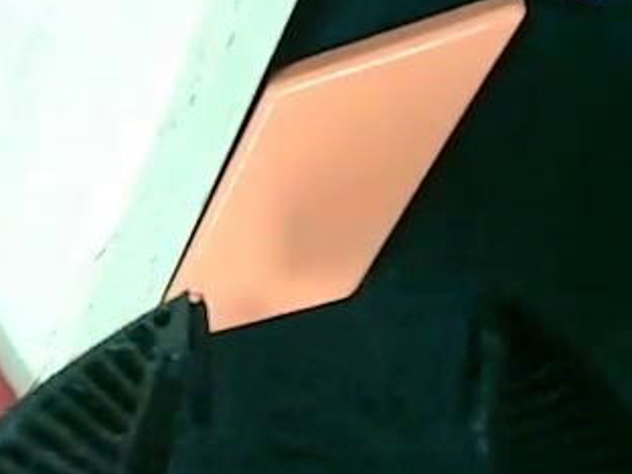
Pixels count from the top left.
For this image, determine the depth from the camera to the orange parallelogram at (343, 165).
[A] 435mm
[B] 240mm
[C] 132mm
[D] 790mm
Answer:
[C] 132mm
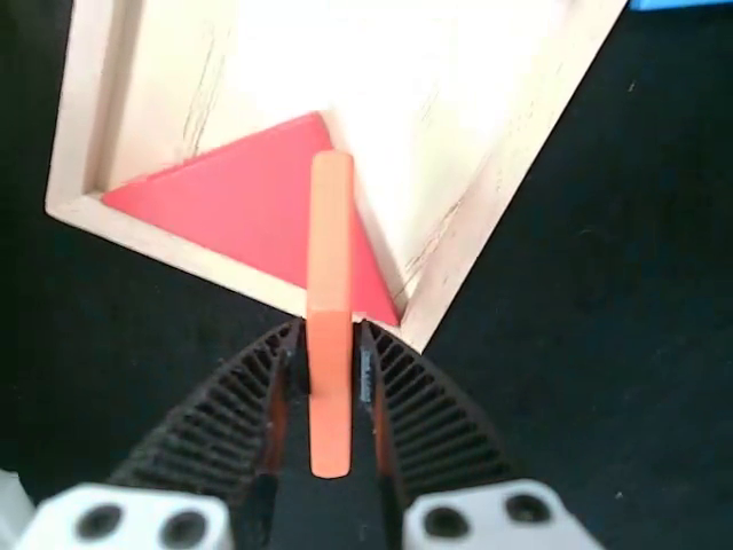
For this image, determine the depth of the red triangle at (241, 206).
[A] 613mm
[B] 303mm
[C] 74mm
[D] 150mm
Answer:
[D] 150mm
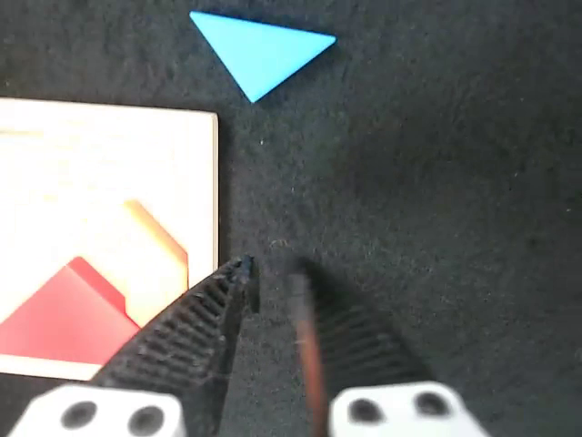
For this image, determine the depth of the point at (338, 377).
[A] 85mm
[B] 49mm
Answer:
[A] 85mm
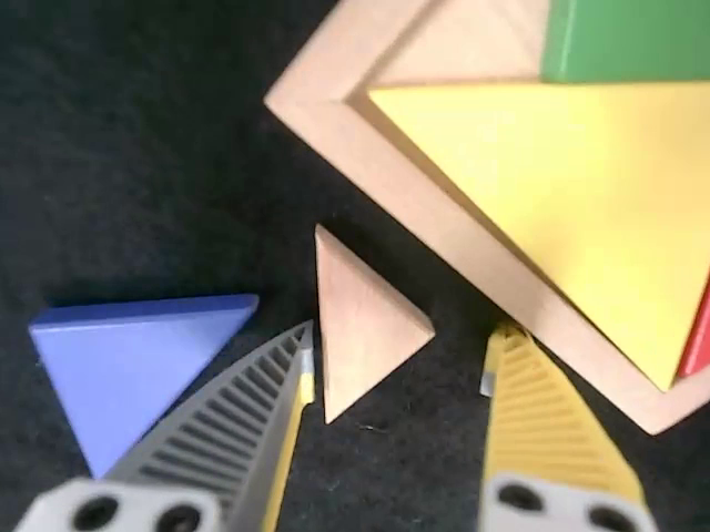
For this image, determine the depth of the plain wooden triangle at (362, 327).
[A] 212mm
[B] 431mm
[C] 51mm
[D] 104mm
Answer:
[D] 104mm
